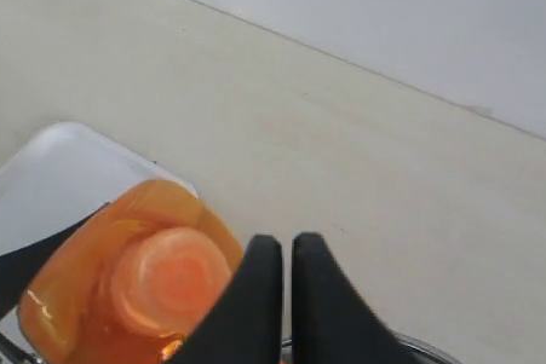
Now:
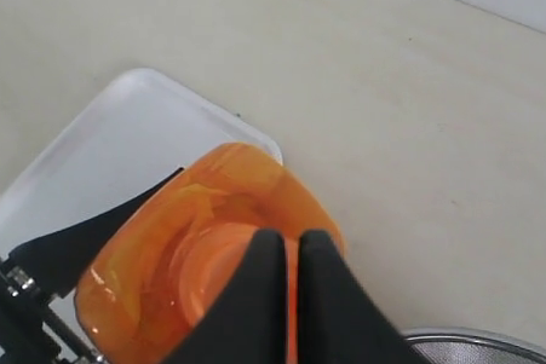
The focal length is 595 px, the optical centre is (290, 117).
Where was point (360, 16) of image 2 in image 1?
[264, 73]
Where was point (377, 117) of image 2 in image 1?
[280, 160]
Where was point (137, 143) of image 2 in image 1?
[60, 189]
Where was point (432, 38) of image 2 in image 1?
[325, 92]
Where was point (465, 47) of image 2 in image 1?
[352, 100]
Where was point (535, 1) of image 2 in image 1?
[406, 62]
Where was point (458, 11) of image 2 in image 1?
[346, 70]
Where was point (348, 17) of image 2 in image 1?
[254, 75]
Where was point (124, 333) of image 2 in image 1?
[61, 337]
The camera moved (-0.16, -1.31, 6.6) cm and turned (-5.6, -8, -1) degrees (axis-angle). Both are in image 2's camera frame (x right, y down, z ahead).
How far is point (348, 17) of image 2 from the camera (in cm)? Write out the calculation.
In image 1: (254, 75)
Lens distortion: small
Corrected for the turn = (254, 75) rotated by (5.6, 8, 1) degrees = (339, 16)
Disparity in x = 339 - 348 = -9 px, too small to triangulate
Depth ≈ 49.7 cm
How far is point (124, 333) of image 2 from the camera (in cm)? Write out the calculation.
In image 1: (61, 337)
Lens distortion: small
Corrected for the turn = (61, 337) rotated by (5.6, 8, 1) degrees = (154, 262)
Disparity in y = 262 - 333 = -71 px
Pixels from centre = 262 - 117 = 145 px
Depth = (focal length · move down - pixels from centre · move ahead) / disparity = (595 · (-1.31) - 145 · 6.6) / (-71) = (-779.45 - 957) / (-71) = -1736.45 / (-71) = 24.5 cm
